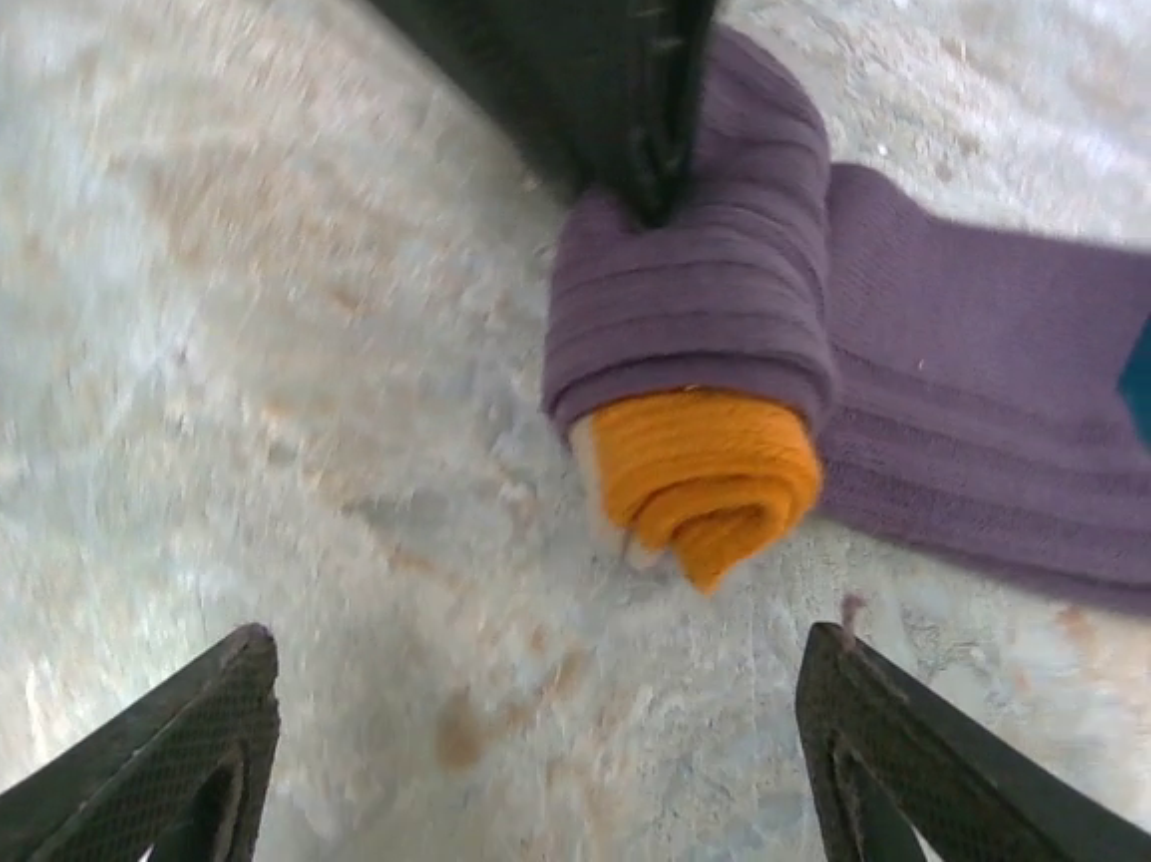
the sock @ 701,473 depth (from camera): 11.0 centimetres
grip width for the sock @ 701,473: 3.3 centimetres
